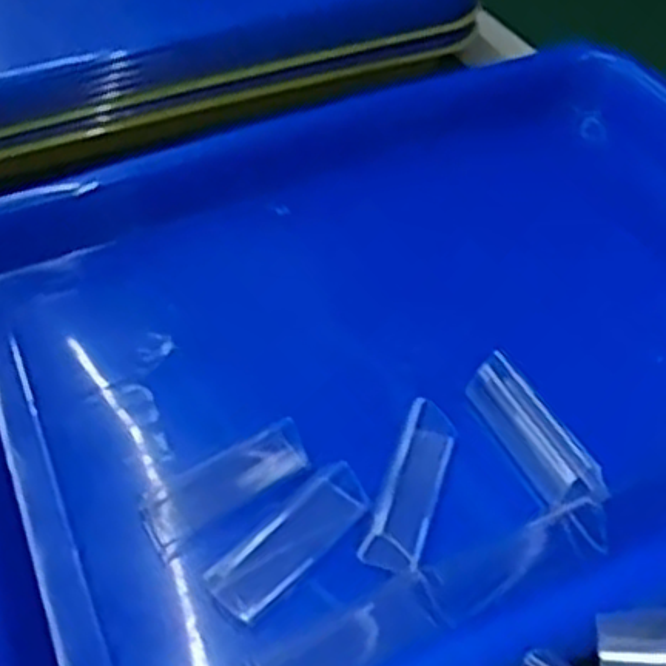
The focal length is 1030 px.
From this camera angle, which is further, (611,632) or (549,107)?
(549,107)

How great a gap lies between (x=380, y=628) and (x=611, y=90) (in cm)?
29.2

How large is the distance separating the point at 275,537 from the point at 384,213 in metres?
0.193

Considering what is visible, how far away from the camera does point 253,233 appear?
1.435ft

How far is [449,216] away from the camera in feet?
1.542

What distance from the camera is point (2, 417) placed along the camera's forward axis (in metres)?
0.350

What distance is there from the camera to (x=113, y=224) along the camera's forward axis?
0.415 metres

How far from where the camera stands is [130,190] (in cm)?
41.4

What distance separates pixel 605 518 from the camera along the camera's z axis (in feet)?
1.034

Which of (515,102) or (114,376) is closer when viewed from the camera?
(114,376)

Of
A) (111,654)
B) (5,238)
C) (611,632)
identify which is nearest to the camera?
(611,632)

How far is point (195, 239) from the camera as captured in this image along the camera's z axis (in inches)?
16.81

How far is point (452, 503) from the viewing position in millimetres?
336

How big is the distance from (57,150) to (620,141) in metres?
0.261

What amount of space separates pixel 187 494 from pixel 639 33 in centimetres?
146.1

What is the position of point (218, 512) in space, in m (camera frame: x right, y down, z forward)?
(-0.037, 0.058, 0.333)

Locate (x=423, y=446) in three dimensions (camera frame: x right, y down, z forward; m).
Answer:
(0.029, 0.037, 0.337)

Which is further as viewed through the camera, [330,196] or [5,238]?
[330,196]

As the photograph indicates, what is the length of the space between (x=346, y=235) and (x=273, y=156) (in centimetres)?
5.0

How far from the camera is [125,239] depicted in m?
0.418

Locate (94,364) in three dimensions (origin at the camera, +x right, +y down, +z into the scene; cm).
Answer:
(-8.5, 1.1, 36.7)

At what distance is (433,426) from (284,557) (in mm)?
67

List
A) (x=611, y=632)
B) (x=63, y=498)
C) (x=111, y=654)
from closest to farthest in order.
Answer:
1. (x=611, y=632)
2. (x=111, y=654)
3. (x=63, y=498)
